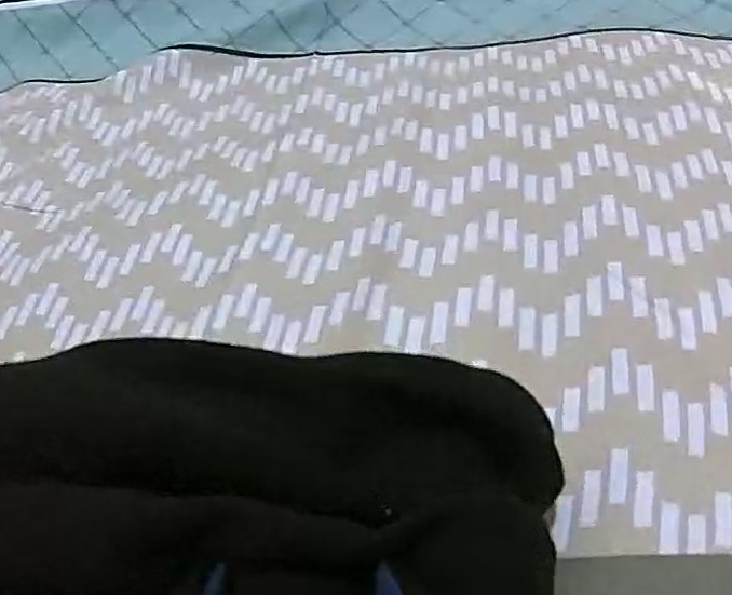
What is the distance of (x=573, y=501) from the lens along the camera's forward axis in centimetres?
16.5

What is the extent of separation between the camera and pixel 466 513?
122 millimetres

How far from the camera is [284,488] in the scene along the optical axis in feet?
0.42

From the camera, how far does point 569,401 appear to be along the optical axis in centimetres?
18.7

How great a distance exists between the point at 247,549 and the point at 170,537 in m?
0.01

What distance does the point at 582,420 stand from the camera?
182 mm

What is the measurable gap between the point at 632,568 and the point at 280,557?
7.7cm

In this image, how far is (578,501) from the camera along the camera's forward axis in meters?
0.17

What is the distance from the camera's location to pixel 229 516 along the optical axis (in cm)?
11.9

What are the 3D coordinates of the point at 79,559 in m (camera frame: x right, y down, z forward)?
(-0.044, 0.040, 0.112)

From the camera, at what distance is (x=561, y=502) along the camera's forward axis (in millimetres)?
165

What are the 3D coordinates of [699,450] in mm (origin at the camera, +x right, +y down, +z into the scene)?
(77, 34, 169)

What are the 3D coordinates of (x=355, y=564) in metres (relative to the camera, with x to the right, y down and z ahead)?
(-0.001, 0.041, 0.116)

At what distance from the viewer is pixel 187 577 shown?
0.362ft
